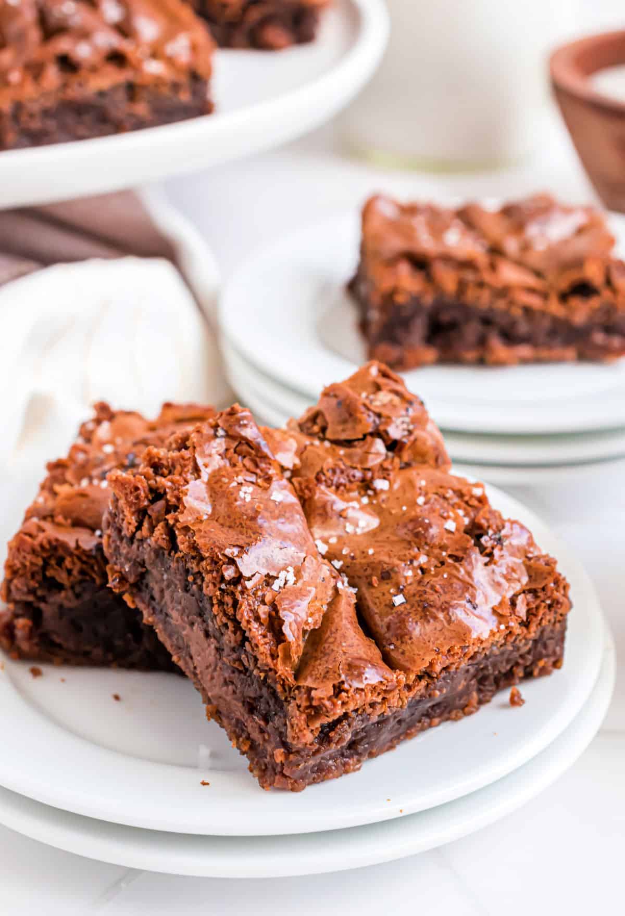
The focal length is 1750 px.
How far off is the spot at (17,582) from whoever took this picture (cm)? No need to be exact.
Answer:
Approximately 32 centimetres.
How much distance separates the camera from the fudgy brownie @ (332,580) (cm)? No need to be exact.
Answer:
It's roughly 30 centimetres from the lens.
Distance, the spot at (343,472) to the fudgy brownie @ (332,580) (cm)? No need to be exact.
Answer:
Somewhere around 3 centimetres.
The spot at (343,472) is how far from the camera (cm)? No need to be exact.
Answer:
About 32 centimetres from the camera.
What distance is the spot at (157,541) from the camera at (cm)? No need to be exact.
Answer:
Roughly 30 centimetres from the viewpoint.
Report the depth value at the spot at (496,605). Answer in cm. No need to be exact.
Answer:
That's 30 centimetres.
